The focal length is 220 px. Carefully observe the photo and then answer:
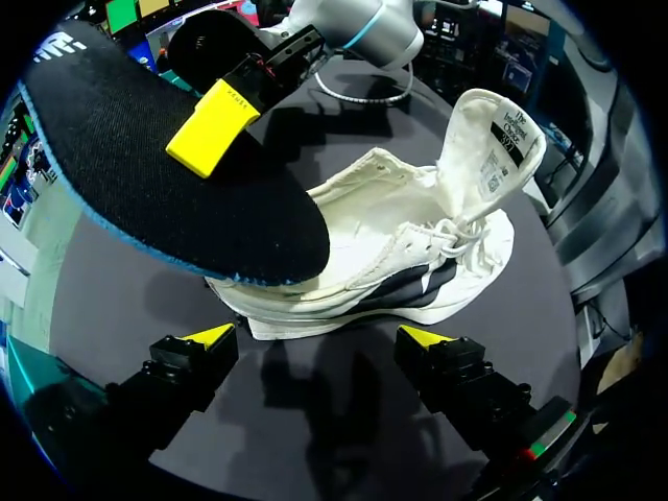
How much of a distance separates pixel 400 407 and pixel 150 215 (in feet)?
0.684

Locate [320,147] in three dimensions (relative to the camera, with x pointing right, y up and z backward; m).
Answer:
(-0.009, 0.153, -0.307)

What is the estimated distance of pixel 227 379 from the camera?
0.521 feet

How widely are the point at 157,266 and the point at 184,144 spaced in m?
0.227

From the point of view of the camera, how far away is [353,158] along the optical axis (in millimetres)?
293

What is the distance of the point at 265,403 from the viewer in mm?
150

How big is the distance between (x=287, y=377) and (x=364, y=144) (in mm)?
321

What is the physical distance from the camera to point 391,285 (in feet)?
0.407

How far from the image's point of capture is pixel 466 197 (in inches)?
5.06

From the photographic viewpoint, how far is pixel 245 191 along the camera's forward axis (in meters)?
0.087

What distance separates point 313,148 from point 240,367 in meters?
0.296

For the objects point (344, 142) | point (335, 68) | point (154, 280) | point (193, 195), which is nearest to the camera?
point (193, 195)

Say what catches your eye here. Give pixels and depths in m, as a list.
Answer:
- shoe [397,260]: 0.107 m

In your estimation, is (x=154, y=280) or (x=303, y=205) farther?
(x=154, y=280)

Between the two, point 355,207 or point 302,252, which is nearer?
point 302,252

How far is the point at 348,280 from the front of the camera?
0.112m

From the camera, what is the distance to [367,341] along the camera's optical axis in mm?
177

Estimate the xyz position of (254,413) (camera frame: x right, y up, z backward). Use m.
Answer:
(-0.063, -0.142, -0.145)
